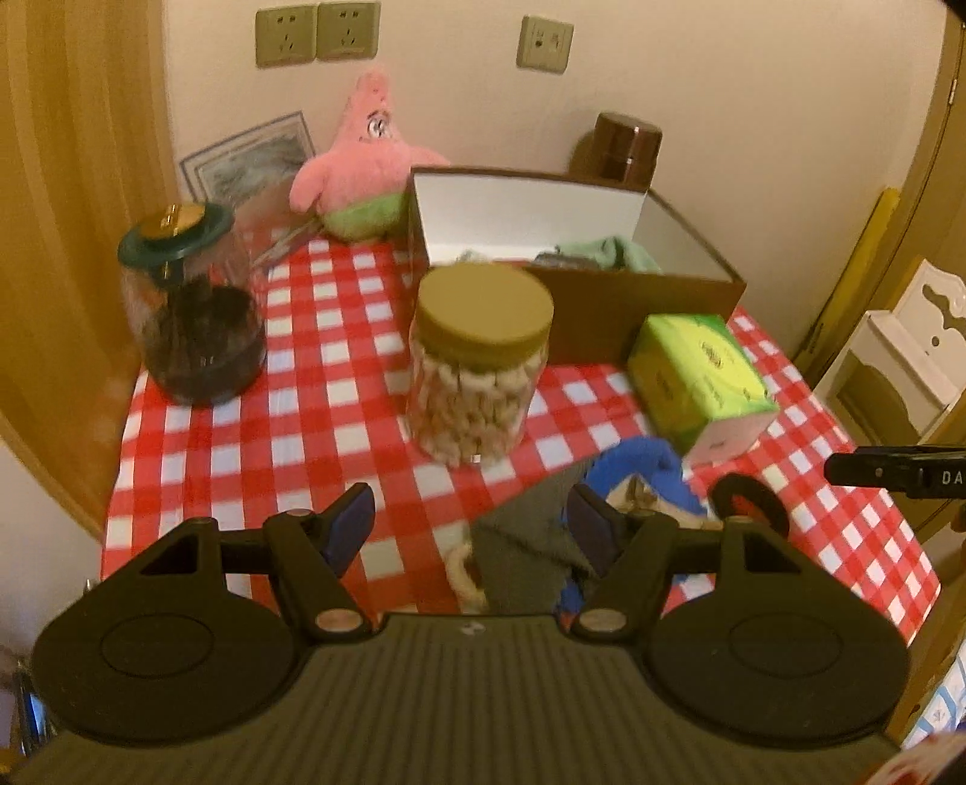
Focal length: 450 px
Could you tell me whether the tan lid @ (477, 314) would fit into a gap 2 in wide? nope
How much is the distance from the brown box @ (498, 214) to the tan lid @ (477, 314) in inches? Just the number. 13.7
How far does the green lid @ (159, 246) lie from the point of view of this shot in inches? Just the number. 10.3
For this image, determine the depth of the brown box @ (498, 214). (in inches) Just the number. 22.8
